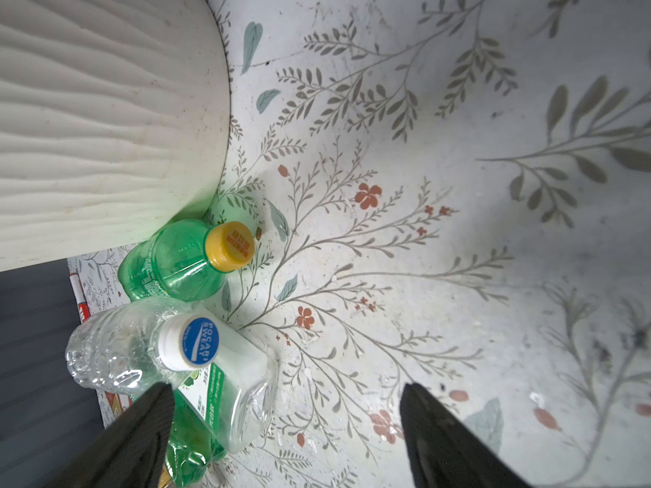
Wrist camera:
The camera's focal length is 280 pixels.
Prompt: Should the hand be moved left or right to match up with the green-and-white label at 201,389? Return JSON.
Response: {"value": "left"}

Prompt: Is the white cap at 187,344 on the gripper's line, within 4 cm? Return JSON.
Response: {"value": false}

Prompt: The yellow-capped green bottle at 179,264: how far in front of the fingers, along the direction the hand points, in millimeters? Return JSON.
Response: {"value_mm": 110}

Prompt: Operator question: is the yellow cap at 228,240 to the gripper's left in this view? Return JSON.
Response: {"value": true}

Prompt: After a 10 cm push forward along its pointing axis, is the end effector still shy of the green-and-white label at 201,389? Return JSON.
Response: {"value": false}

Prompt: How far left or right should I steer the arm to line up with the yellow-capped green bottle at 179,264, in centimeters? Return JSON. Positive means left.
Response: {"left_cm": 8}

